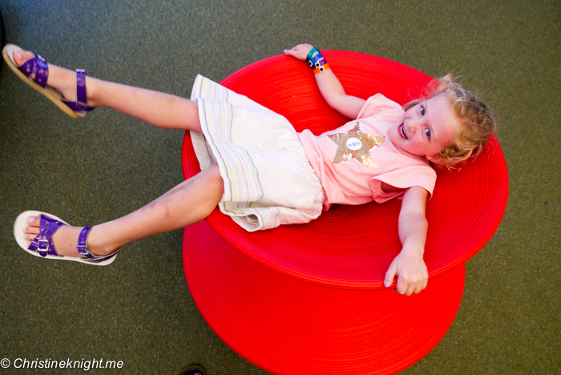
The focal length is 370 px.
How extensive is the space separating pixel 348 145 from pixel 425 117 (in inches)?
9.2

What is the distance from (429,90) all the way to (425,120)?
172 millimetres

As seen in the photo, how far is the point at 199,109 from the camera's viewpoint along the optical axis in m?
1.03

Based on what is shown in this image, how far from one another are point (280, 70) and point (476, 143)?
0.63 m

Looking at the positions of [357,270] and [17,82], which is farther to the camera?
[17,82]

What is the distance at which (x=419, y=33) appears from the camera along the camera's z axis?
1902mm

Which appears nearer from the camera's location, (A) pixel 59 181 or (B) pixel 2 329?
(B) pixel 2 329

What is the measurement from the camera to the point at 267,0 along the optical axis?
1.92m

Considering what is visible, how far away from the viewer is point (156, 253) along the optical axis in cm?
139

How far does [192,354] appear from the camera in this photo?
1.25 metres

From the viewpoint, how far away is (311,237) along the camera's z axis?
103 cm

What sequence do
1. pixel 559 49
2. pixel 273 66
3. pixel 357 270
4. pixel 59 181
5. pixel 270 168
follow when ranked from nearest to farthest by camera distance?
pixel 357 270, pixel 270 168, pixel 273 66, pixel 59 181, pixel 559 49

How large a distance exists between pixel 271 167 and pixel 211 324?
1.75 ft

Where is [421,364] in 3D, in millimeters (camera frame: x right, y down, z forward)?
(487, 611, 1282)

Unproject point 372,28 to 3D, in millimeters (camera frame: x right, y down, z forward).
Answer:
(468, -811, 1899)

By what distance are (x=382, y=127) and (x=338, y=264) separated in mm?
509

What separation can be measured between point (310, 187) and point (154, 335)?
2.43 feet

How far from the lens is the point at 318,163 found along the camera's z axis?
1.16 meters

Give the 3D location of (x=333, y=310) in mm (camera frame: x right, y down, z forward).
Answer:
(168, 389, 1178)

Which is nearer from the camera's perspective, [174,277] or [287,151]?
[287,151]

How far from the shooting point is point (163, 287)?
1336mm

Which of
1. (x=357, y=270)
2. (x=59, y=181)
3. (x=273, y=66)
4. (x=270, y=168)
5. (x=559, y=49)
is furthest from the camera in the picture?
(x=559, y=49)

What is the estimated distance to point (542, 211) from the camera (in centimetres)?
153
